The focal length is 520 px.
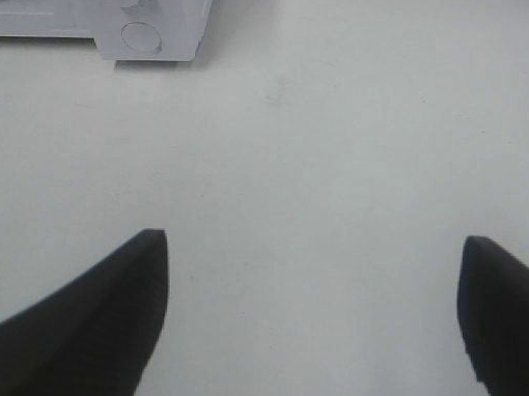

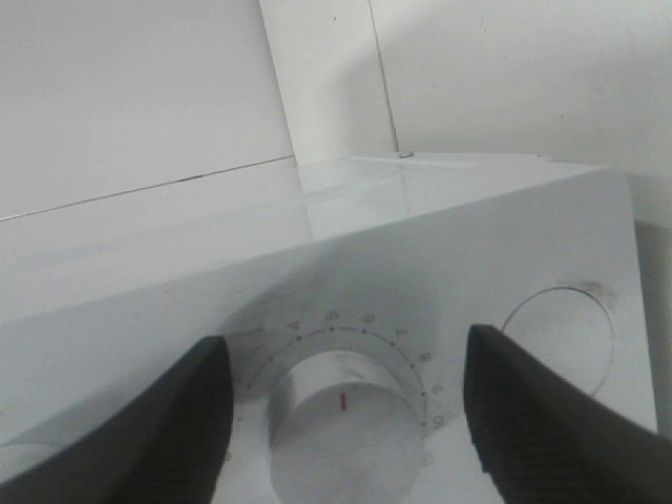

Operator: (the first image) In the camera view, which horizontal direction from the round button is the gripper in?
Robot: Right.
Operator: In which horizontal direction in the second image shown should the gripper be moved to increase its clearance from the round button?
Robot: Left.
